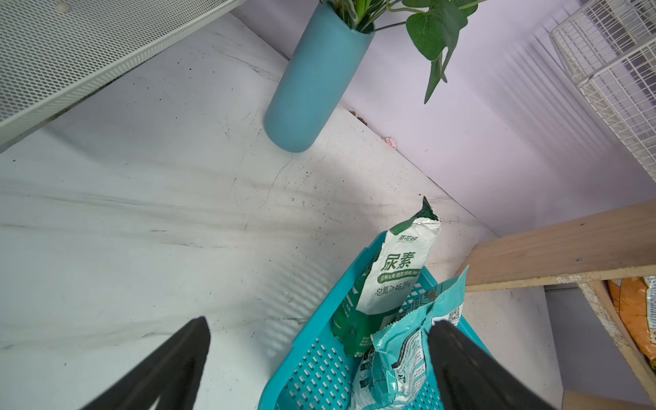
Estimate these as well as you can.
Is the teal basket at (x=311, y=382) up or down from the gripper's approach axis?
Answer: down
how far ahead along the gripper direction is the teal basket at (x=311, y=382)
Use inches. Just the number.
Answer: 4.2
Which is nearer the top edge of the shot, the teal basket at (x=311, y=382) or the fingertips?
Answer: the fingertips
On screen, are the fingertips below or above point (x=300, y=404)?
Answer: above
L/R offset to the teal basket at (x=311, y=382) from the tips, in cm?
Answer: left: 1.5
